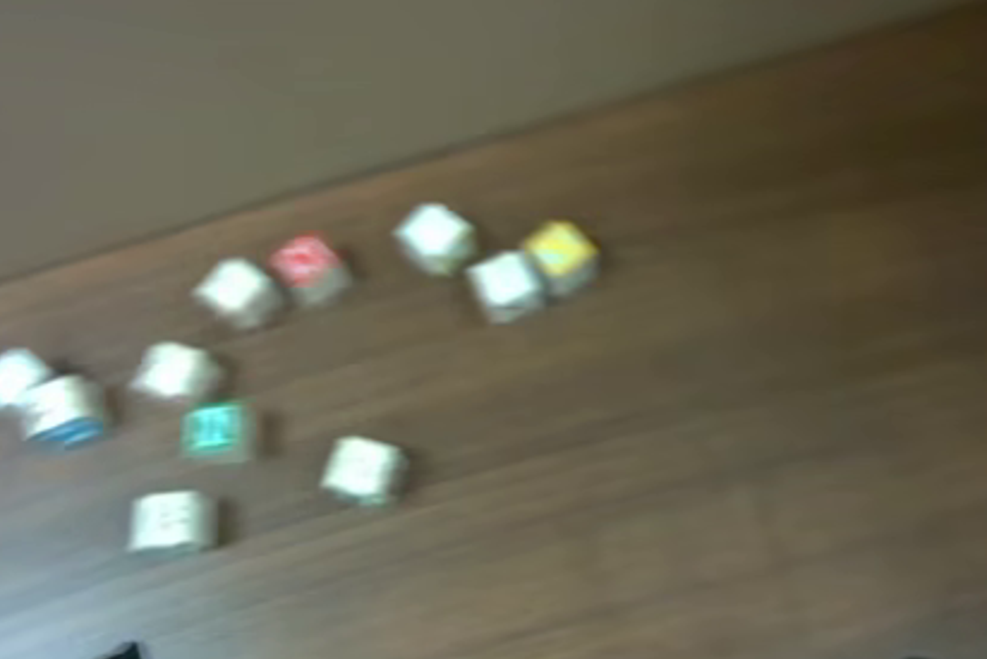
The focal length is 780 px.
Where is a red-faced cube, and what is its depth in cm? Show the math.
Location: (310, 267)
Opposite edges: (288, 242), (333, 298)
Span in pixels = √((333 - 288)² + (298 - 242)²) = 72 px
Physical span ≈ 4.6 cm
Depth = focal length · physical span / span in pixels = 780 · 4.6 / 72 = 49.8 cm
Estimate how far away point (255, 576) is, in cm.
46.4
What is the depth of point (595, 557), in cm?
45.6
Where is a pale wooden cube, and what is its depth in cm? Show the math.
Location: (437, 236)
Opposite edges: (411, 213), (462, 264)
Span in pixels = √((462 - 411)² + (264 - 213)²) = 72 px
Physical span ≈ 4.6 cm
Depth = focal length · physical span / span in pixels = 780 · 4.6 / 72 = 49.8 cm
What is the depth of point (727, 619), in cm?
43.9
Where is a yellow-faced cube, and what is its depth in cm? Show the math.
Location: (559, 245)
Opposite edges: (545, 225), (583, 286)
Span in pixels = √((583 - 545)² + (286 - 225)²) = 72 px
Physical span ≈ 4.6 cm
Depth = focal length · physical span / span in pixels = 780 · 4.6 / 72 = 49.8 cm
